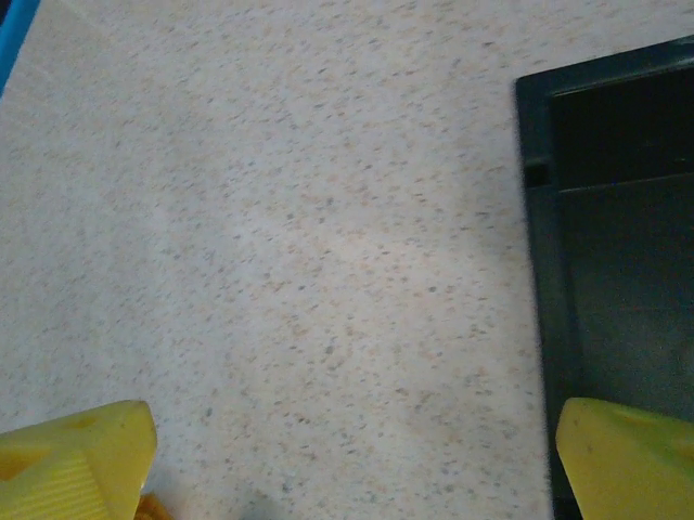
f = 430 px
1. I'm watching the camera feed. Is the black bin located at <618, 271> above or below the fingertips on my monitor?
Above
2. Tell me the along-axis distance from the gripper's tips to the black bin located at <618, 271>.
8.9cm
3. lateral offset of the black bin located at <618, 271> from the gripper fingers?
Right: 11.1cm
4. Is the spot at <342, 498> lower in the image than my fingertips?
Yes
